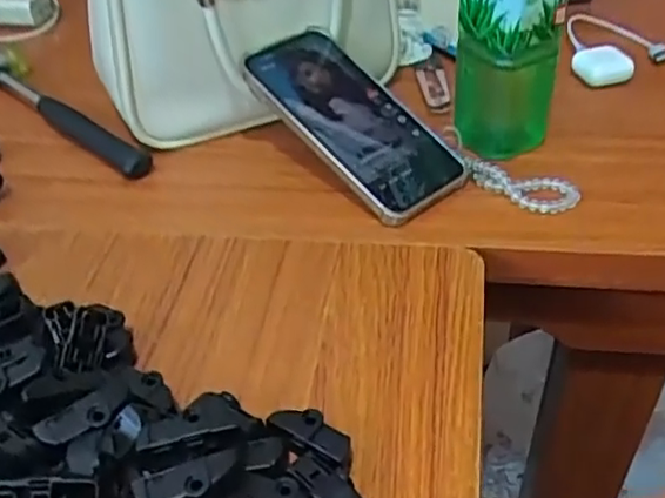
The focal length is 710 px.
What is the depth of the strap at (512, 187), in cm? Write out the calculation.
Opposite edges: (469, 171), (580, 198)
True span ≈ 8.1 cm
Span in the image = √((580 - 469)² + (198 - 171)²) = 114 px
Depth = focal length × true span / span in the image = 710 × 8.1 / 114 = 50.4 cm
